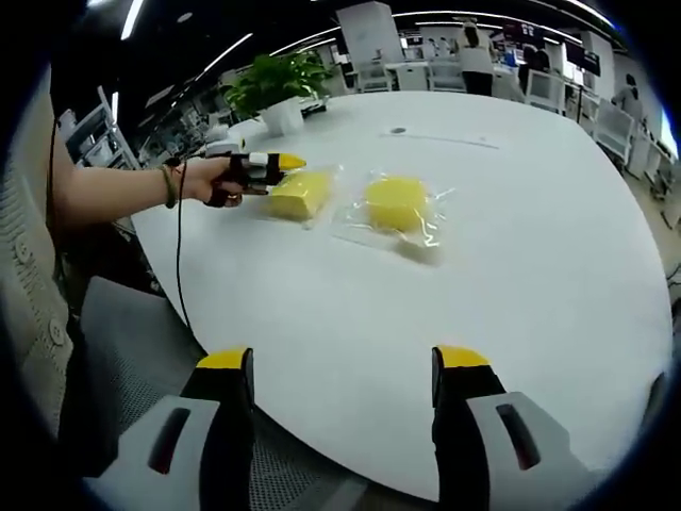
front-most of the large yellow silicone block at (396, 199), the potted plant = large yellow silicone block
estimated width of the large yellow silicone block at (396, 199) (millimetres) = 72
